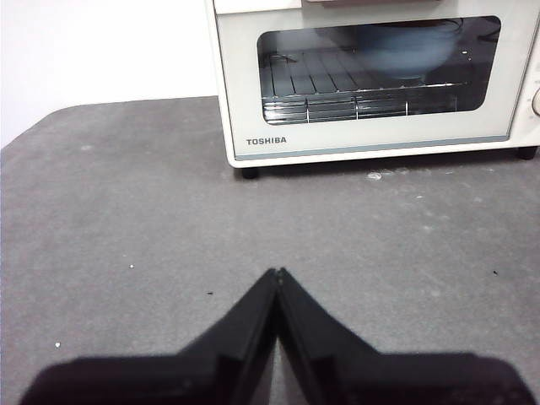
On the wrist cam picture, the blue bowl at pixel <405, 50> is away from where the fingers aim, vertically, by 3.1 inches up.
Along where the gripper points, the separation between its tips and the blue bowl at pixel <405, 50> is 11.1 inches.
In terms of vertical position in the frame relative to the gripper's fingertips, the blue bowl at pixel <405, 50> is further up.
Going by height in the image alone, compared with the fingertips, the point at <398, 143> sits higher.
